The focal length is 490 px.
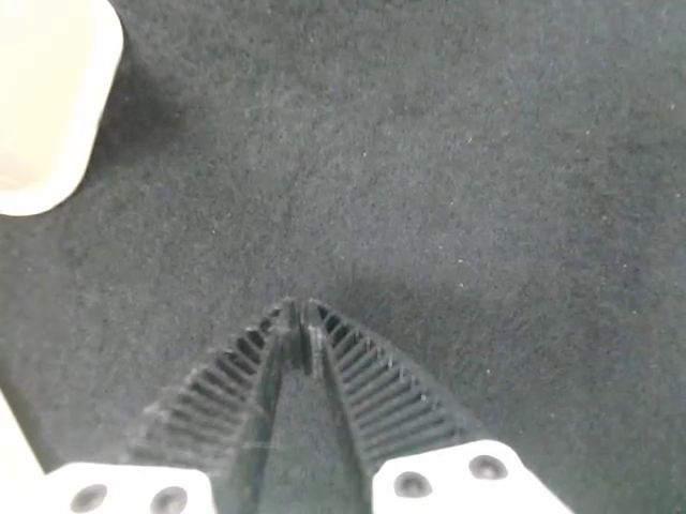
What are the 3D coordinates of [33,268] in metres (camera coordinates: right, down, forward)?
(-0.089, 0.005, 0.144)

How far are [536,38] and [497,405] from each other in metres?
0.115

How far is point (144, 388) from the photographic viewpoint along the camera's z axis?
142 mm

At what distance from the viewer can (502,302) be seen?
14.8 cm

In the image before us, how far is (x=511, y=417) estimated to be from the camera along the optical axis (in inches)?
5.71

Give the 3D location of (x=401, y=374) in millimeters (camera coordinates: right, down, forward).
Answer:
(14, 26, 102)

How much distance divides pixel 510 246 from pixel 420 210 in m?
0.030

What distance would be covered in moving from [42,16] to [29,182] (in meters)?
0.051

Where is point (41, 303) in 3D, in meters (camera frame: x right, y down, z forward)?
(-0.086, 0.016, 0.143)

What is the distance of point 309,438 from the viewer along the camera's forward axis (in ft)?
0.467

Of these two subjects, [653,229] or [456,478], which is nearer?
[456,478]

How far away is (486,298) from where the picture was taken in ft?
0.484

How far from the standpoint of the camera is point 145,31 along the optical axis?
152 millimetres

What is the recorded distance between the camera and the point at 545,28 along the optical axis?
156 millimetres

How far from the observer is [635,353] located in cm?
14.8

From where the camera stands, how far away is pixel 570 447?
5.71 inches

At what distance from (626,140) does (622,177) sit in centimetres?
1.2

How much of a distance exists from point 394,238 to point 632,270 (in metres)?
0.074

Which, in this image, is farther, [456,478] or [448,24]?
[448,24]

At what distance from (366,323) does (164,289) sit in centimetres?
6.1
